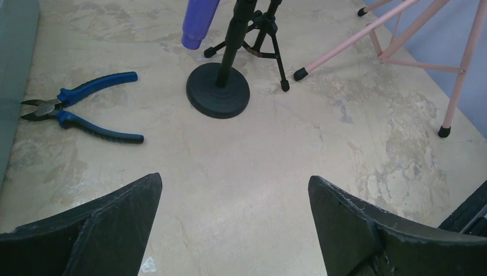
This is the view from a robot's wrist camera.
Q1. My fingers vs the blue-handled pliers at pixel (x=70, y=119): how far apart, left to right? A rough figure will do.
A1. Best guess: 9 inches to the left.

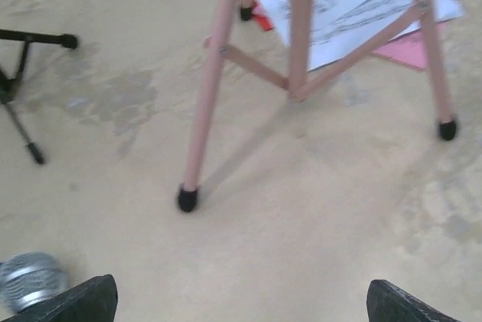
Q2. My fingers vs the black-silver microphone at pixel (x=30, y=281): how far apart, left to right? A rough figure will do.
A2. Best guess: 7 inches to the left.

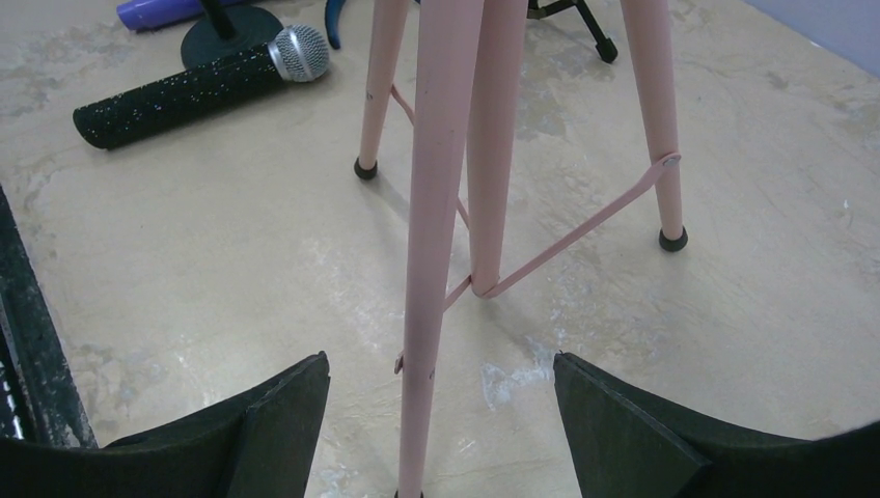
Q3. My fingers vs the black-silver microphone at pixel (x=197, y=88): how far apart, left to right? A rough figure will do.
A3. Best guess: 9 inches to the left.

